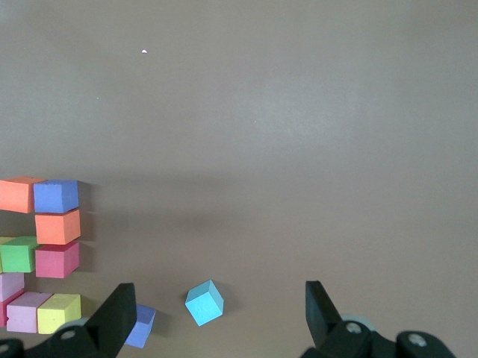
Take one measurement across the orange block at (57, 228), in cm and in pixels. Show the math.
Physical size ≈ 6.3 cm
Edge pixels: (57, 214), (59, 244)
Size in the image = √((59 - 57)² + (244 - 214)²) = 30 px
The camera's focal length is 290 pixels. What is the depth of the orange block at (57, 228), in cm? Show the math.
Distance = focal length · physical size / size in the image = 290 · 6.3 / 30 = 60.9 cm
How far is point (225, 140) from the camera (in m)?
0.624
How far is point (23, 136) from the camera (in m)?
0.627
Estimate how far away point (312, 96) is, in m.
0.608
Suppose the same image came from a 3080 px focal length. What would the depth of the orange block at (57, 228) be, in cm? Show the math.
Distance = focal length · physical size / size in the image = 3080 · 6.3 / 30 = 646.8 cm
